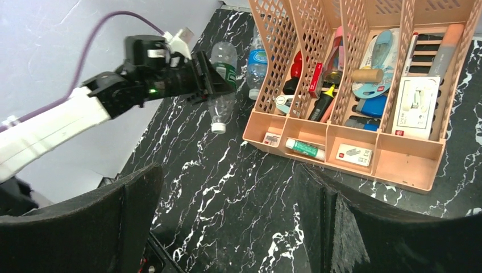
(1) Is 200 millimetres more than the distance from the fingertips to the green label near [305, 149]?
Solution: No.
